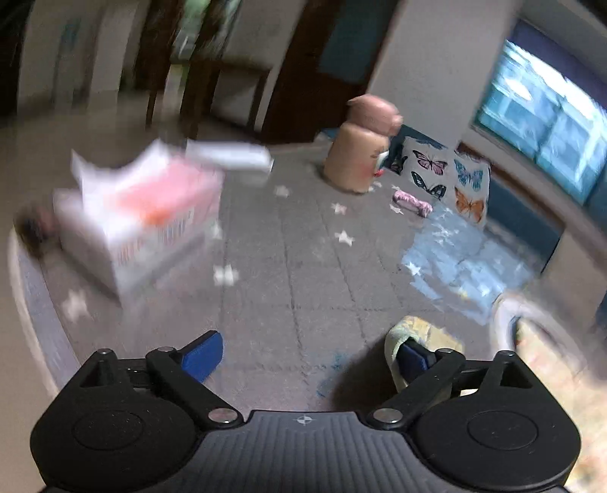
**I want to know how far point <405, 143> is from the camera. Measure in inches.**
about 62.9 inches

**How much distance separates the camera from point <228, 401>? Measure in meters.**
about 0.145 meters

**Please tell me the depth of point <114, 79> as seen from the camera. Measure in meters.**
about 2.631 meters

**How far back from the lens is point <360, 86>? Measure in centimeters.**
about 186.2 centimeters

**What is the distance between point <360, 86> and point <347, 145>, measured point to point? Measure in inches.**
about 77.1 inches

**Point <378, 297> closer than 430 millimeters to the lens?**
yes

